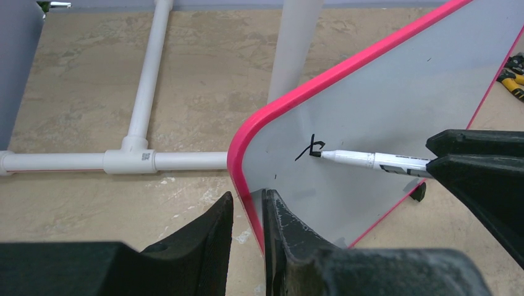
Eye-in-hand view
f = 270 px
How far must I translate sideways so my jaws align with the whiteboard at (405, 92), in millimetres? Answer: 105 millimetres to the right
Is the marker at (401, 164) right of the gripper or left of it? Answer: Right
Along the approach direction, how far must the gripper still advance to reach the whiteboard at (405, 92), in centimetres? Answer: 7.1 centimetres
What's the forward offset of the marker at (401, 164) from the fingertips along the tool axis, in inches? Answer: 0.3 inches
